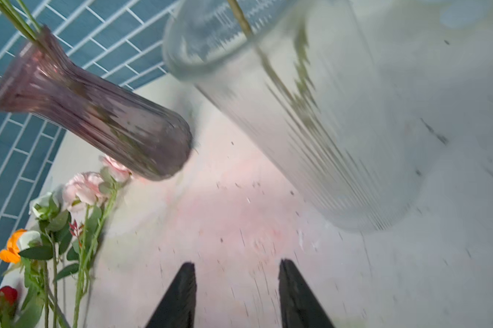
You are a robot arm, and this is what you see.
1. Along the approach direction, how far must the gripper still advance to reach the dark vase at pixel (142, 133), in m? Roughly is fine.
0.23 meters more.
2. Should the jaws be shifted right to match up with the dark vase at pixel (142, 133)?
no
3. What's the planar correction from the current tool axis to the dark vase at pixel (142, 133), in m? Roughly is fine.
Move 0.12 meters to the left and 0.06 meters down.
